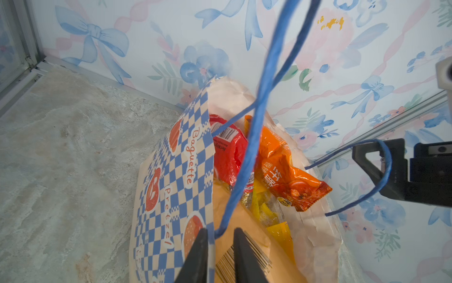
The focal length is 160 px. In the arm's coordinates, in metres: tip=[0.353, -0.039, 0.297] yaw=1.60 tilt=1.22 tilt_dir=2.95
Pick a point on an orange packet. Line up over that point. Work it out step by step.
Orange packet: at (288, 176)
Where the gripper would land: (217, 235)
Error right in the picture ≈ 0.125 m
Error up in the picture ≈ 0.085 m
Picture right, in the arm's axes = (cos(yaw), sin(yaw)) = (cos(1.60), sin(1.60)) = (-0.029, 1.000)
Picture up, in the arm's axes = (-sin(yaw), cos(yaw)) = (-1.000, -0.029)
Move = error right · picture right + error up · picture up = 0.125 · (-0.029, 1.000) + 0.085 · (-1.000, -0.029) = (-0.089, 0.123) m
New position = tip + move = (0.353, -0.039) + (-0.089, 0.123) = (0.264, 0.084) m
Distance to move = √((-0.089)² + 0.123²) = 0.152 m
Lined up before the move (within 0.02 m)? 0.152 ≥ 0.02, so no
